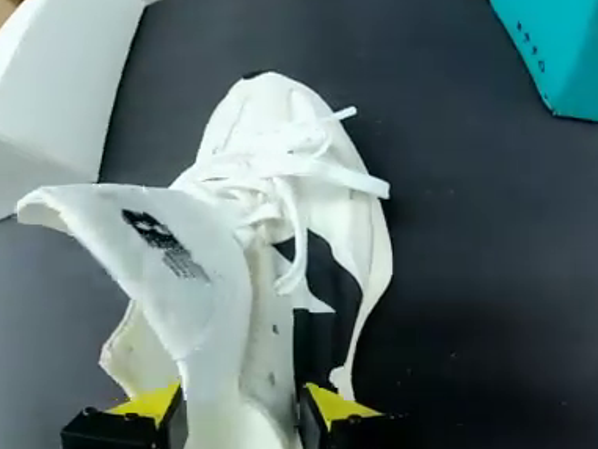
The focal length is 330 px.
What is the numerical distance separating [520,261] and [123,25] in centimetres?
47.7

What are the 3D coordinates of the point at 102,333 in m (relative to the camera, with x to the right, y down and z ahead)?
(-0.170, 0.093, 0.242)

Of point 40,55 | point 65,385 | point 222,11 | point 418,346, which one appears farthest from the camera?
point 222,11

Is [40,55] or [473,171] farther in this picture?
[40,55]

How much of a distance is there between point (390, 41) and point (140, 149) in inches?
9.50

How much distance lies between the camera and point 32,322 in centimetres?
27.9

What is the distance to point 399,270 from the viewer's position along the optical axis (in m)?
0.190

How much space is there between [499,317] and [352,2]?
0.285 m

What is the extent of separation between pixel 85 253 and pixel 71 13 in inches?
10.68

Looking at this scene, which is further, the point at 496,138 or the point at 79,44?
the point at 79,44

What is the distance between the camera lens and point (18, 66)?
0.191 metres

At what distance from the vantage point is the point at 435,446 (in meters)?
0.152

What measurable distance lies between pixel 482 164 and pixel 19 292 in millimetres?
494

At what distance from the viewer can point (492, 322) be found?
16.6 centimetres

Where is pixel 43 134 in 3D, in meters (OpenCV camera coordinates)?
(-0.221, -0.091, 0.225)

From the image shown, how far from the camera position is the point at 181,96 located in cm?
28.5

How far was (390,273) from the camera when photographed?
184 mm

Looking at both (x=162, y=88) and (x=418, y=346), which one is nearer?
(x=418, y=346)

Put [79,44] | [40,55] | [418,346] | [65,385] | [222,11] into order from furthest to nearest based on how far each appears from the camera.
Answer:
[222,11] → [79,44] → [65,385] → [40,55] → [418,346]

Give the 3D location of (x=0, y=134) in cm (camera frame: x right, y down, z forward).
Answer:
(-23.3, -8.5, 18.1)

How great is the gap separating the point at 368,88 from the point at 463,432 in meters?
0.236

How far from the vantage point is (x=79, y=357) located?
24.4 centimetres

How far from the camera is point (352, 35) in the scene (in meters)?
0.249
